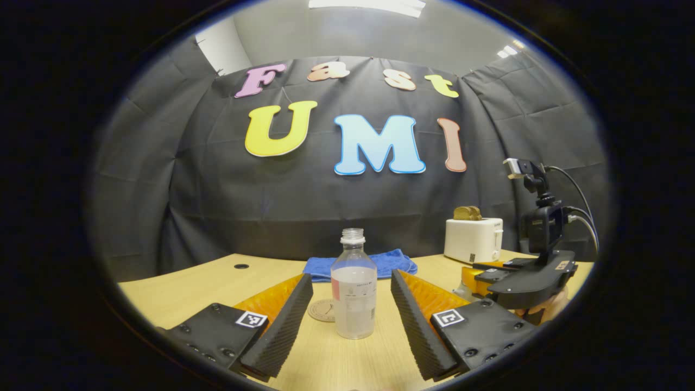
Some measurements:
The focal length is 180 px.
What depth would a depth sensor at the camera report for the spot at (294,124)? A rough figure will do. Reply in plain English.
About 678 millimeters.
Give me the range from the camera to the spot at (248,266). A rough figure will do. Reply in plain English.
The depth is 502 millimeters.
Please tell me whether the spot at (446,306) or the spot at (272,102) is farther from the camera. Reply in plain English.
The spot at (272,102) is more distant.
